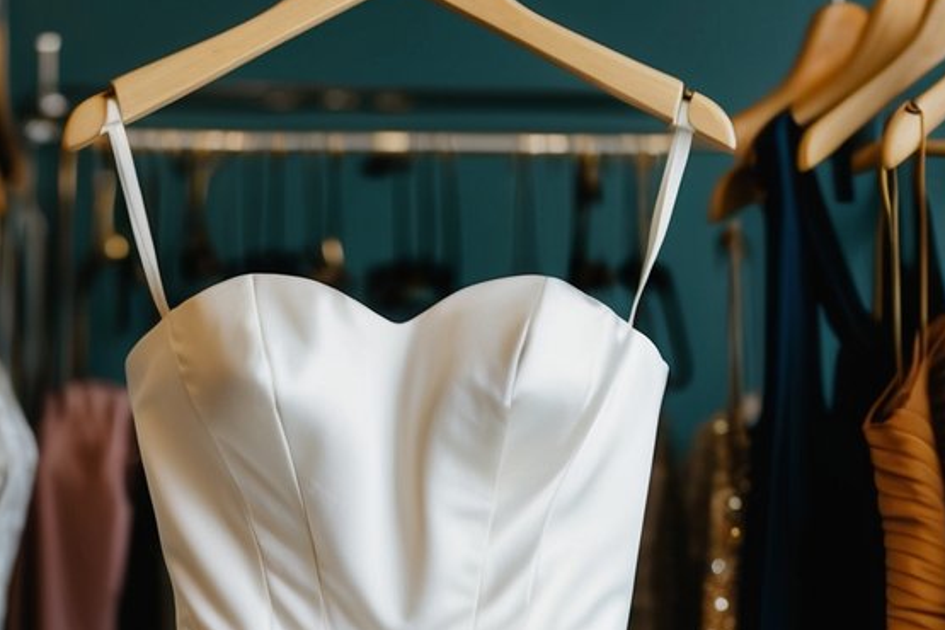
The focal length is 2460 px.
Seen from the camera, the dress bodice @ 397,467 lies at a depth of 1.64 m.
